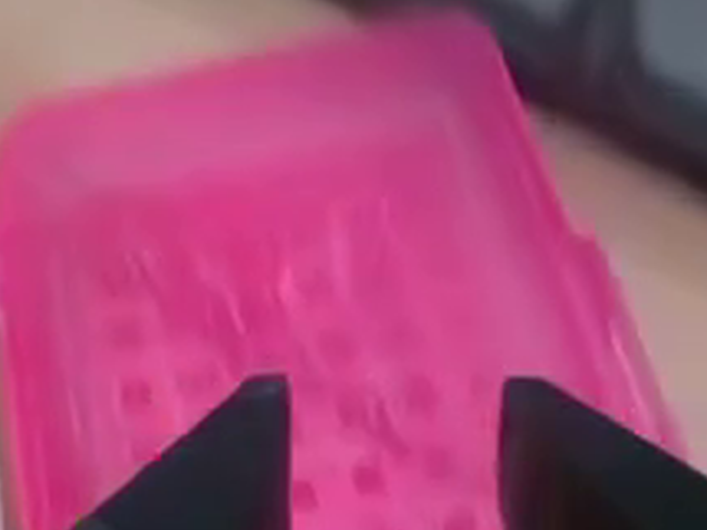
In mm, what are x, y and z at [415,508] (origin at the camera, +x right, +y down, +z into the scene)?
(15, 59, 259)

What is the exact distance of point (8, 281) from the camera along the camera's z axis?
261mm

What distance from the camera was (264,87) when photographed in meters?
0.290

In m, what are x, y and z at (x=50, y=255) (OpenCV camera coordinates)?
(-0.079, -0.003, 0.275)

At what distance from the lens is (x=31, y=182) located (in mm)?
275

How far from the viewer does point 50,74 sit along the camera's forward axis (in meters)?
0.308

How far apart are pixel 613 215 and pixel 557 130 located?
0.105 feet

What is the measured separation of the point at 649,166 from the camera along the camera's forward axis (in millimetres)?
325

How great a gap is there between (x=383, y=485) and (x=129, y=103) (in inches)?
4.65

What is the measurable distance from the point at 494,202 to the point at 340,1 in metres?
0.094

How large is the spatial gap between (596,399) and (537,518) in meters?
0.173

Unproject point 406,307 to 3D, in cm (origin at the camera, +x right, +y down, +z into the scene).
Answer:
(1.3, 1.1, 28.4)

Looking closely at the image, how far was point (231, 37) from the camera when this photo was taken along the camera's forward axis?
1.068ft

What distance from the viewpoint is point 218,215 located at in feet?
0.955

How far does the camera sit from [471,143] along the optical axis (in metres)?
0.293

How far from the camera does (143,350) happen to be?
0.270 meters

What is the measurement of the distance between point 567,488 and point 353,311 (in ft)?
0.658
